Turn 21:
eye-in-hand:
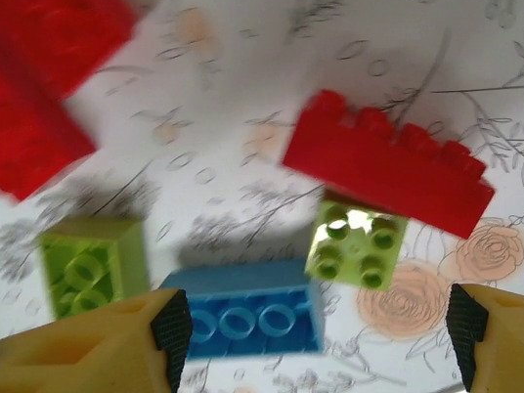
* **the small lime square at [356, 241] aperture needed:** 31 mm
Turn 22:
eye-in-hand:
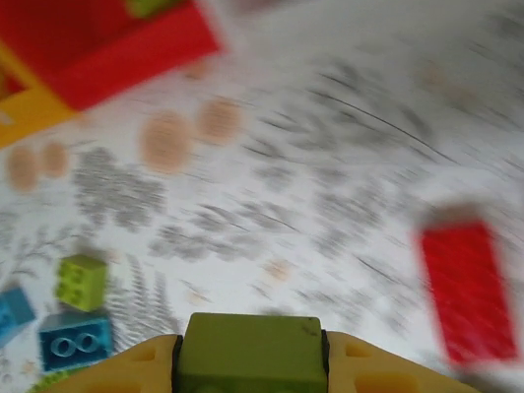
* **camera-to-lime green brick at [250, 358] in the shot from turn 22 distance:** 81 mm
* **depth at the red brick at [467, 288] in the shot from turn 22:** 170 mm
